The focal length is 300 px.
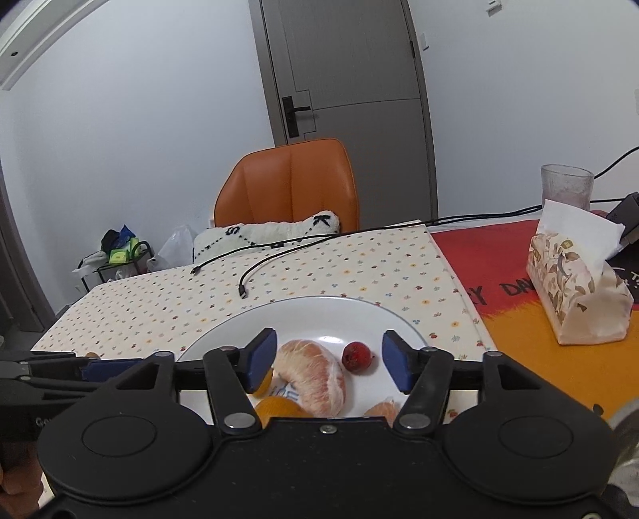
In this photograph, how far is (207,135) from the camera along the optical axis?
4.973 ft

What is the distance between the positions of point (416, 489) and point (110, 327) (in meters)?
0.491

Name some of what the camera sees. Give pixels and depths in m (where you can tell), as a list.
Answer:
- orange chair [290, 184]: 0.877 m
- plate [320, 304]: 0.277 m
- tissue pack [575, 288]: 0.188 m
- glass [567, 186]
- pomelo segment [316, 375]: 0.214 m

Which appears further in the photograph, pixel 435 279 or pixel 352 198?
pixel 352 198

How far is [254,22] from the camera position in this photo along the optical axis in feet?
4.009

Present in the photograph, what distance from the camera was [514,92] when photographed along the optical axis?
0.696 m

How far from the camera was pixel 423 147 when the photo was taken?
1.577 meters

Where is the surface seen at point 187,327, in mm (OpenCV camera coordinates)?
(-177, 81, 339)

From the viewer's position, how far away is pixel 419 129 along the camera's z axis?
153.0cm

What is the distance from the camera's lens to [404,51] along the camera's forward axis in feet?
4.352

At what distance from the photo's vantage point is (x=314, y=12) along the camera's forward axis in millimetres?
1215

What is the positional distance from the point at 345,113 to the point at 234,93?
642mm

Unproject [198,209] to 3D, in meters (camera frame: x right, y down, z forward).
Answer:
(-0.806, -0.334, 1.704)

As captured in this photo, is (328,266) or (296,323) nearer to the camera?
(296,323)

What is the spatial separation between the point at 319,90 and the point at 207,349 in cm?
156.4

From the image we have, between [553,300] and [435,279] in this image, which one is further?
[435,279]

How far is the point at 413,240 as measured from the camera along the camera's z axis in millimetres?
450

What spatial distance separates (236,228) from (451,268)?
0.648 meters
